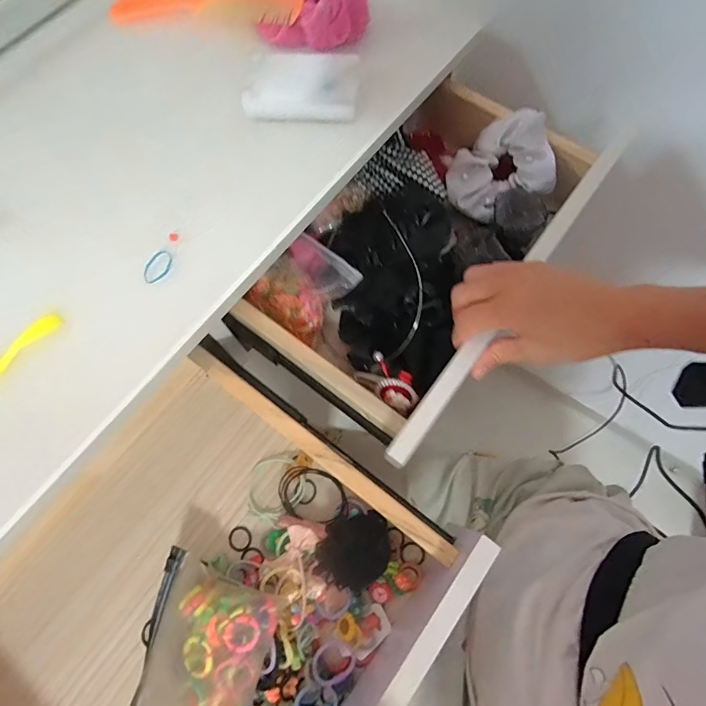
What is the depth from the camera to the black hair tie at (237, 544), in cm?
36.9
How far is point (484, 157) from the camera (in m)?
0.407
